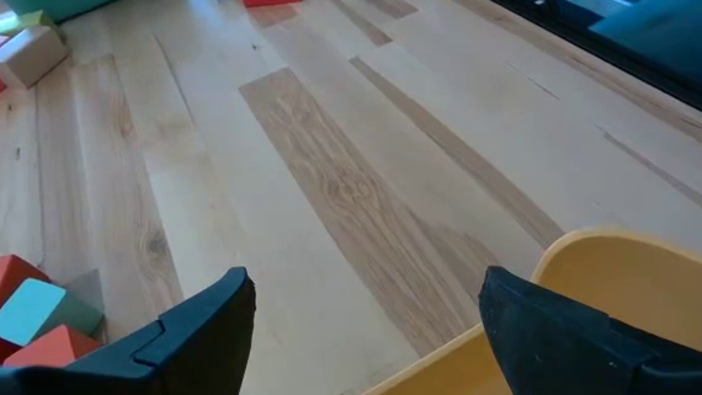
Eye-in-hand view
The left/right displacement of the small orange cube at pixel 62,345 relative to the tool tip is 13.1 cm left.
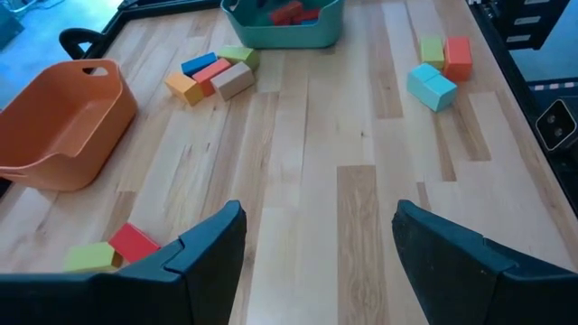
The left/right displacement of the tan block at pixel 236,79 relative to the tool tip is 9.9 cm left.
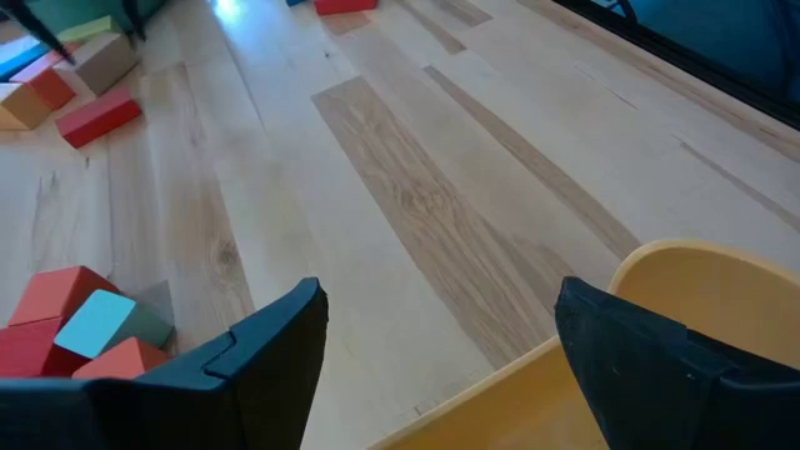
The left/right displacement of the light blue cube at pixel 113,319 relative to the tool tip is 15.0 cm left.
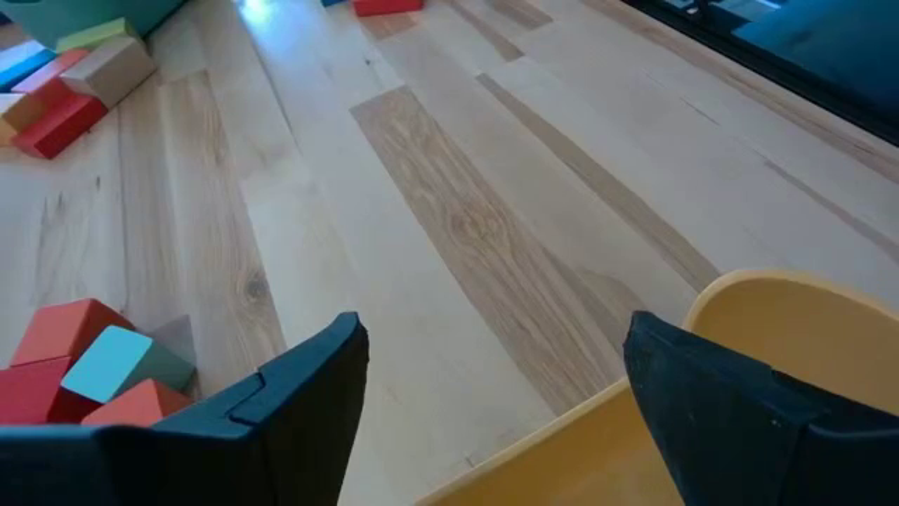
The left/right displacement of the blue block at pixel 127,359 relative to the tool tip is 15.0 cm left.
